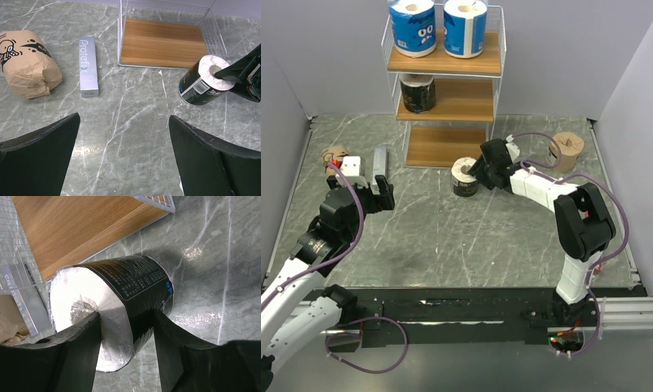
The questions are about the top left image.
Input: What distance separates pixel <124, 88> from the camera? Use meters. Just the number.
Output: 0.435
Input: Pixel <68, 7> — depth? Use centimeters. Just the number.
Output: 53.4
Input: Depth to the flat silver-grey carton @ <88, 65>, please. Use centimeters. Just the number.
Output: 40.4
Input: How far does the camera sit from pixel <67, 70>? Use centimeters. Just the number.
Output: 43.3
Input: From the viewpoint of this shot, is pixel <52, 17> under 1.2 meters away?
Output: Yes
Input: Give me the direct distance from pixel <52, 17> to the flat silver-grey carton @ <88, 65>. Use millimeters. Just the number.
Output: 249
